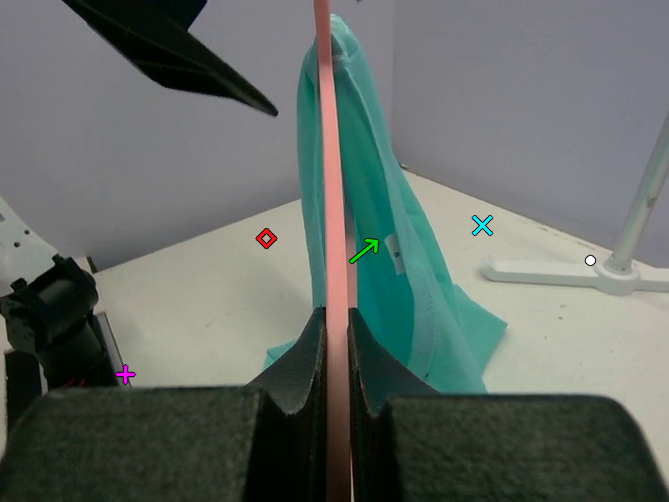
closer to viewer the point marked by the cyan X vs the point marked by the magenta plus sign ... the point marked by the magenta plus sign
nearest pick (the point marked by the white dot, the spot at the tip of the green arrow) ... the spot at the tip of the green arrow
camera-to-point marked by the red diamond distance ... 773mm
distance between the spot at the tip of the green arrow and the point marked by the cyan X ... 590mm
